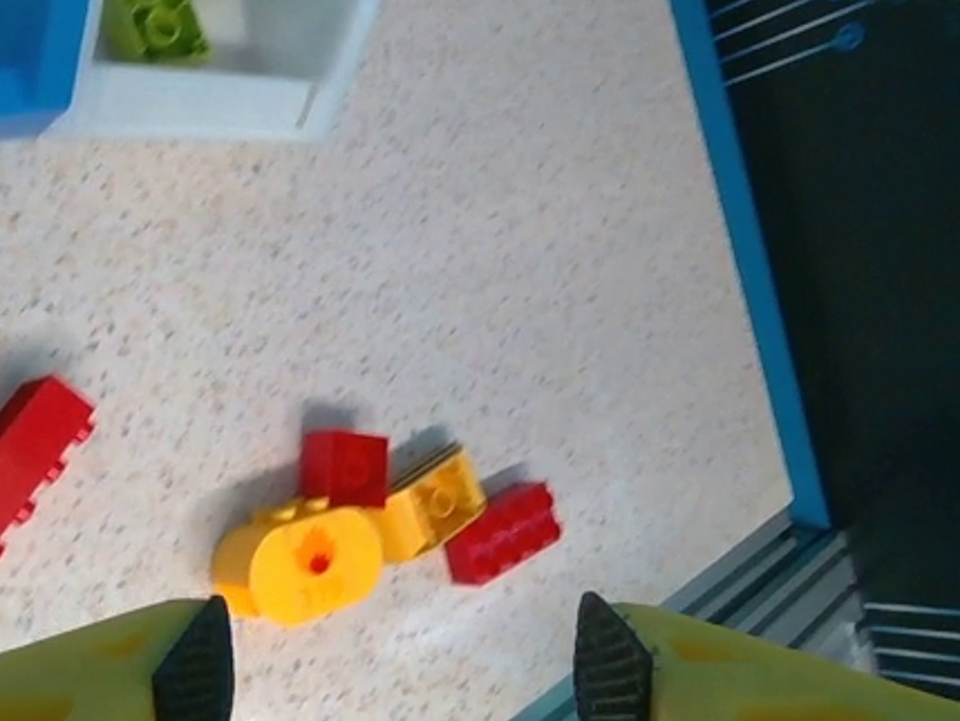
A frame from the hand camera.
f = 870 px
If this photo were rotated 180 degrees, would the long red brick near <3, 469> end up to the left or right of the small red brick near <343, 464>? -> Right.
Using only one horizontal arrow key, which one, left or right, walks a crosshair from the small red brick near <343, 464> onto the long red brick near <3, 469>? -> Left.
